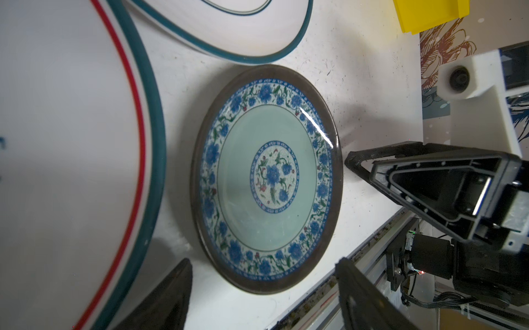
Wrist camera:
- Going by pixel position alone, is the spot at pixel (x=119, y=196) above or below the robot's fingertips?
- The spot at pixel (x=119, y=196) appears above the robot's fingertips in the image.
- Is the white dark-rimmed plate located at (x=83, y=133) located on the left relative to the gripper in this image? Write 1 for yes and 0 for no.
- 1
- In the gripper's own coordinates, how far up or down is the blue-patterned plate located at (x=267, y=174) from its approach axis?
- Go 1.5 centimeters up.
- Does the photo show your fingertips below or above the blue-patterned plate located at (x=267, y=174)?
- The fingertips appear below the blue-patterned plate located at (x=267, y=174) in the photo.
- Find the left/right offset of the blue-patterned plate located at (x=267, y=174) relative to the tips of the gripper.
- My estimate is 0.3 centimeters right.
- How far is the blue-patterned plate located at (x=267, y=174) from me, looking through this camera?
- I'd say 14.2 centimeters.
